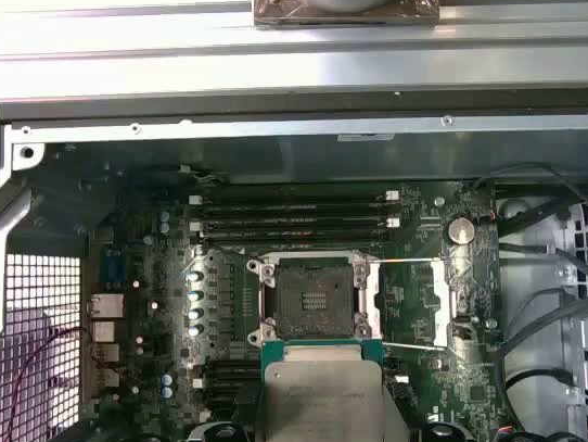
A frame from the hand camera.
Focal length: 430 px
Operator: Report the depth value at the round coin battery at <458, 230>. I need it in inches. No need to be exact.
Robot: 13 inches
Operator: What's the distance from my viewpoint to the spot at <372, 389> (inches)? No need to be exact.
Robot: 6 inches
Operator: In this picture, how far from the camera is the spot at <582, 243> (inches)? No need to be exact.
Robot: 13 inches
